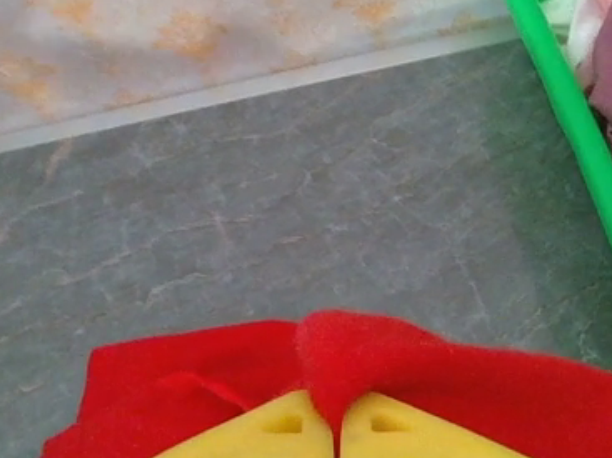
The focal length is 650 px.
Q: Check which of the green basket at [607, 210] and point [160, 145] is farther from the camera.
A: point [160, 145]
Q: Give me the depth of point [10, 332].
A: about 17.2 inches
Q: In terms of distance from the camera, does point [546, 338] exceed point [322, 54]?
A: no
